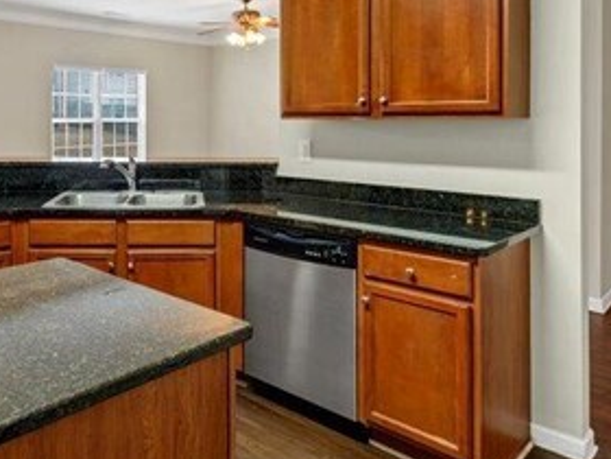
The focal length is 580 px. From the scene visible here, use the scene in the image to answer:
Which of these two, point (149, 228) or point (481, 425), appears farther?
point (149, 228)

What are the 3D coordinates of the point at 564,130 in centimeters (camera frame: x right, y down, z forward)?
(102, -43, 264)

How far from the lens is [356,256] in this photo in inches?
102

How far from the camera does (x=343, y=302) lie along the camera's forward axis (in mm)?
2666

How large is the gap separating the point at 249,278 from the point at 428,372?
0.91 m

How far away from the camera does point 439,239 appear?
7.90 feet

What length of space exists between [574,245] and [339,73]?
1206mm

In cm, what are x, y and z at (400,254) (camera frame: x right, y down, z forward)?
(34, 8, 248)

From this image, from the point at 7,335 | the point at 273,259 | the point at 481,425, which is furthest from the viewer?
the point at 273,259

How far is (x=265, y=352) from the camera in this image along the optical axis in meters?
2.97

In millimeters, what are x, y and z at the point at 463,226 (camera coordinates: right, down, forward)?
(638, -42, 2737)

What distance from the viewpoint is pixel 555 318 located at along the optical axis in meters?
2.79

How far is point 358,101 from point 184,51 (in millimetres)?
6288

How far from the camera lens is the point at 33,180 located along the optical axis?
3435 millimetres

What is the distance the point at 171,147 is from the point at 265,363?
19.9ft

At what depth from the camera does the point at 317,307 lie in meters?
2.75

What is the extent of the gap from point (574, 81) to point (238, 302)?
1765mm

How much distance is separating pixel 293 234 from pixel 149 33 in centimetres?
606

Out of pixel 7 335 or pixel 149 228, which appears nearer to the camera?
pixel 7 335

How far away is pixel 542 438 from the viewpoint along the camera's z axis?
2874 millimetres

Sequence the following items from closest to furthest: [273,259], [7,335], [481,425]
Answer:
1. [7,335]
2. [481,425]
3. [273,259]

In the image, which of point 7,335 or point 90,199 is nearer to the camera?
point 7,335

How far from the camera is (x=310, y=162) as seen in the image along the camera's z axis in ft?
11.0
